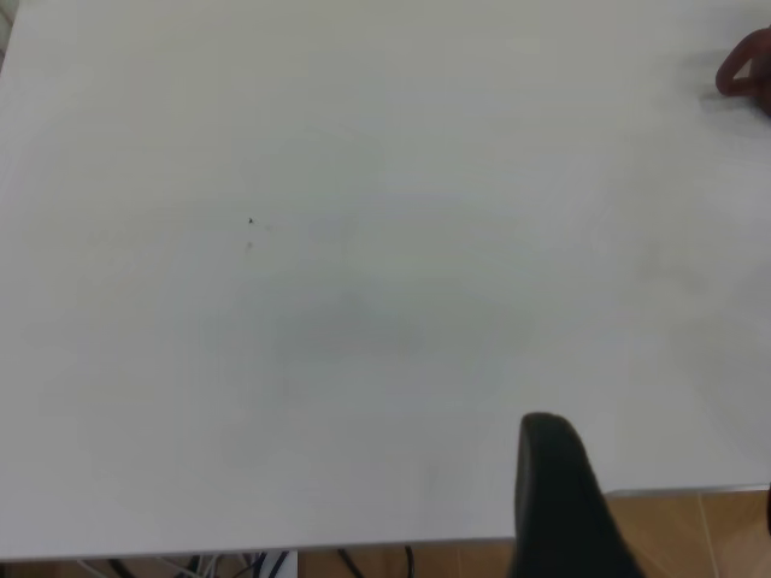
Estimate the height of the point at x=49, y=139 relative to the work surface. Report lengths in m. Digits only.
0.000
